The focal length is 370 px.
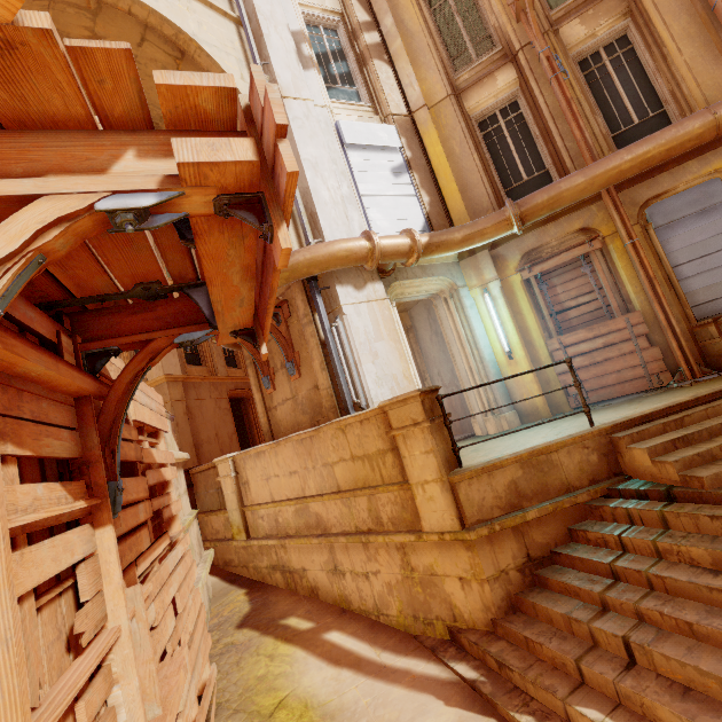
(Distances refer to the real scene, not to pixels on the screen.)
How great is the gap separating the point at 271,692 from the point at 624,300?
348 inches

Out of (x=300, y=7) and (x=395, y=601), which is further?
(x=300, y=7)

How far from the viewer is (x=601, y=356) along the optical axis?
7.34 metres

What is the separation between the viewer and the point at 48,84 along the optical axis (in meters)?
1.30

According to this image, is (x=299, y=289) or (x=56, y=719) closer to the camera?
(x=56, y=719)

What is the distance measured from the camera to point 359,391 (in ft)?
21.2

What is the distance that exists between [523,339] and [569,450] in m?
3.64

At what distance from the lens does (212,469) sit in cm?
889

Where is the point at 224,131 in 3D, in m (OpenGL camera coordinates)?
(-0.63, 1.05, -1.67)

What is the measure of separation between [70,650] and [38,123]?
8.55 feet

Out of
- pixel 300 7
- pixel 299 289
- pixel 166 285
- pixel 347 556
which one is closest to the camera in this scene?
pixel 166 285

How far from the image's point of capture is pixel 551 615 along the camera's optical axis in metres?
4.02

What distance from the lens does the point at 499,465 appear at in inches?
187

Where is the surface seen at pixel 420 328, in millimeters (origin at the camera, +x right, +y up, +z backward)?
(1605, 883, -9982)

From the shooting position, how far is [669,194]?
278 inches

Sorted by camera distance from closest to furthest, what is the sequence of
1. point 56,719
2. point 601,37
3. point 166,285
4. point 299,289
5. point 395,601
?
point 56,719 < point 166,285 < point 395,601 < point 299,289 < point 601,37

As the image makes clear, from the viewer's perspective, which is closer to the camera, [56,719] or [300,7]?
[56,719]

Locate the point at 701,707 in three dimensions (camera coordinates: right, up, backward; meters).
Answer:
(2.51, -2.56, -2.71)

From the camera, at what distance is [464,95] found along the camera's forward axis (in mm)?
8933

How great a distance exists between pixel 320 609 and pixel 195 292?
5889mm

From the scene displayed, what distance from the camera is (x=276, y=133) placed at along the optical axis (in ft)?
4.68

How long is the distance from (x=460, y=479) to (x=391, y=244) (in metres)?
4.32

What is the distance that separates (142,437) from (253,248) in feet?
11.6
